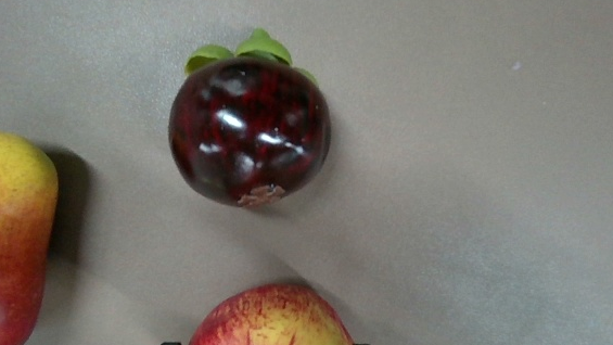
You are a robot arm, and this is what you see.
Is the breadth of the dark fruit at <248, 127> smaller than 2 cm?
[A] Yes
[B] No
[B]

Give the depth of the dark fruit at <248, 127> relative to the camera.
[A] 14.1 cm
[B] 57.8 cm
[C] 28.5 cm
[A]

